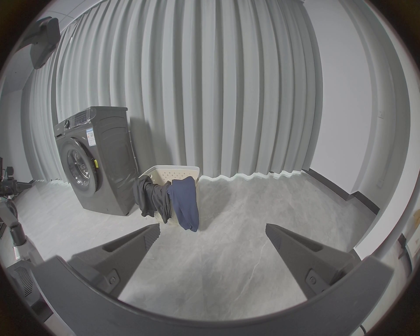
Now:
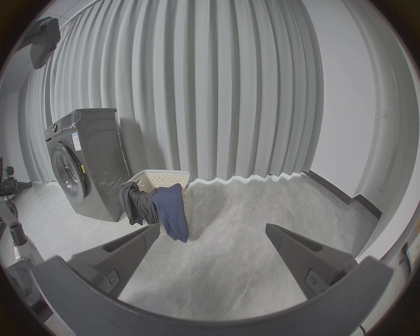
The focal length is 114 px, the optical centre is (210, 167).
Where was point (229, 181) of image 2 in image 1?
[233, 178]
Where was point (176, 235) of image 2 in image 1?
[187, 224]
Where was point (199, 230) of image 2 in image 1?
[207, 221]
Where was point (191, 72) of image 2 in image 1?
[199, 75]
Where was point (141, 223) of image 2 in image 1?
[152, 215]
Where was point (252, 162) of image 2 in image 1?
[254, 160]
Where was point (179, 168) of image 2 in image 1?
[187, 165]
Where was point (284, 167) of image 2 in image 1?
[284, 165]
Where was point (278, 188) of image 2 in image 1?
[279, 184]
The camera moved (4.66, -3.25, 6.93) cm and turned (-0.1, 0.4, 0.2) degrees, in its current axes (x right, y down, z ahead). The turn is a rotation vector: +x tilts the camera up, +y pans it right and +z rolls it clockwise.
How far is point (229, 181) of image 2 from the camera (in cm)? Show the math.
Match in image 1: (233, 178)
Lens distortion: small
With the camera's turn undone = (233, 178) rotated by (0.1, -0.4, -0.2) degrees = (232, 178)
Shift in x = 232 - 229 = 3 px, too small to triangulate
Depth by eye ≈ 127.2 cm
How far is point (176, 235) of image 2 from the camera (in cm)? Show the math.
Match in image 1: (187, 224)
Lens distortion: too large to triangulate
Depth by eye ≈ 53.7 cm
